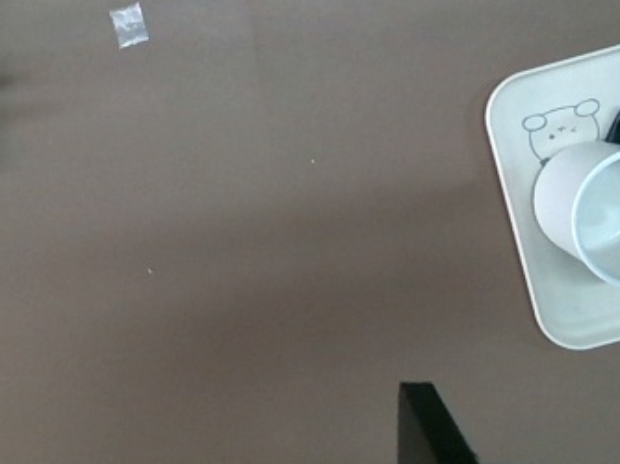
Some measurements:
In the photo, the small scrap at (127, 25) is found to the left of the gripper.
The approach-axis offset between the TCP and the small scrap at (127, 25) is 39.9cm.
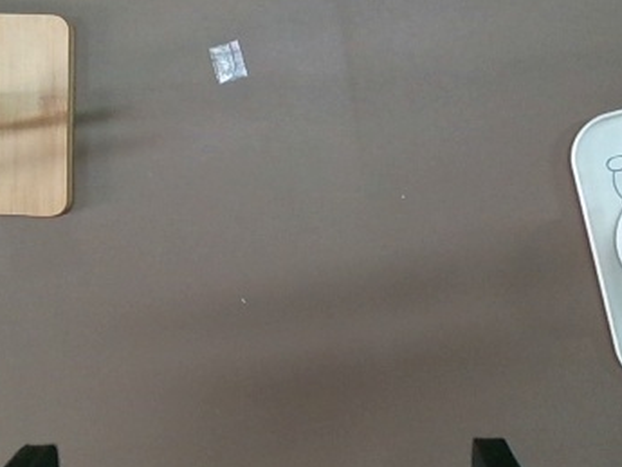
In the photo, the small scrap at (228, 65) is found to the left of the gripper.
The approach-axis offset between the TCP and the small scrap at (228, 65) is 40.3cm.
